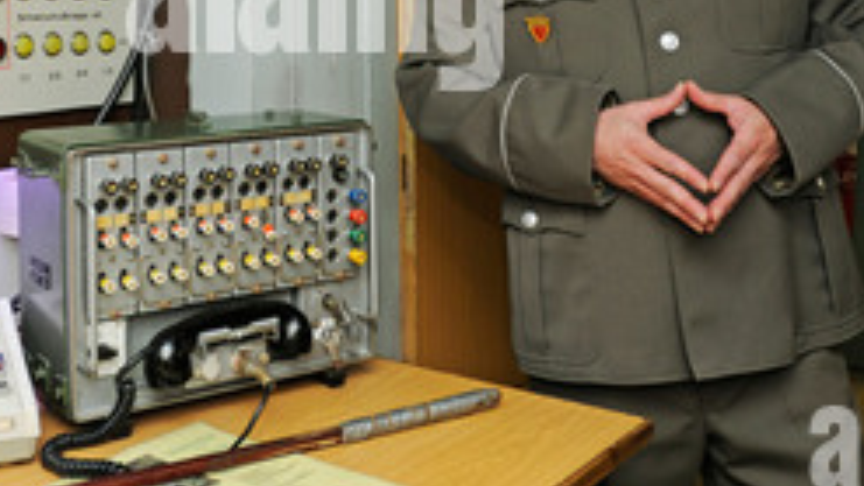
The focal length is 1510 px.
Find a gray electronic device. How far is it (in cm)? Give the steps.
Location: (194, 256)
Edges: (22, 291), (372, 218)
Size in the image = sqrt((372 - 22)^2 + (291 - 218)^2) = 358 px
Actual size: about 40.5 cm
Distance = focal length * actual size / size in the image = 1510 * 40.5 / 358 = 170.8 cm
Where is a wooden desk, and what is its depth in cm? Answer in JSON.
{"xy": [428, 459], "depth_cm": 156.2}
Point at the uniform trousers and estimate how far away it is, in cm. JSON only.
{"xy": [743, 449], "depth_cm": 186.5}
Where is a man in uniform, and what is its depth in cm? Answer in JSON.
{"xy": [666, 92], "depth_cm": 188.2}
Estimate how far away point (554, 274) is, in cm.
190.3
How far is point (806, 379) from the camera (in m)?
1.864
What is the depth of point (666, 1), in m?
1.888
